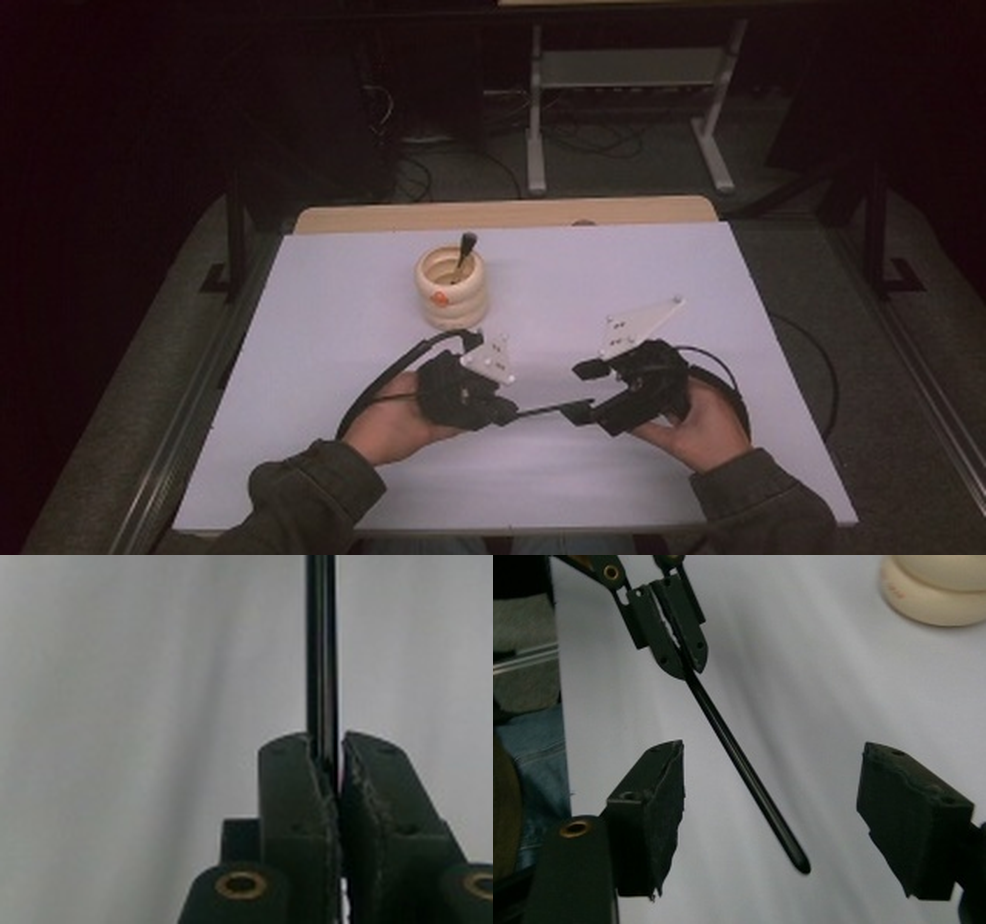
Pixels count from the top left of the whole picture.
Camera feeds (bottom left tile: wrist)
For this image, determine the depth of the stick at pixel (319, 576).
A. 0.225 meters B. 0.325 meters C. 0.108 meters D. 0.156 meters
C.
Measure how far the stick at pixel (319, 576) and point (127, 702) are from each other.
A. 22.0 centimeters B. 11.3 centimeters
B.
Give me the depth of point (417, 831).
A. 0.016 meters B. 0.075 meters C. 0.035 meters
B.
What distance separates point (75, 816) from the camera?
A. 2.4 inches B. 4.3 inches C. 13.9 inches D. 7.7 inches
D.
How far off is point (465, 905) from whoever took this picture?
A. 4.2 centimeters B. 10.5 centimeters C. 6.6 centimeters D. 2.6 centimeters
C.
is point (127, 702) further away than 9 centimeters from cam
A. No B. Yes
B.
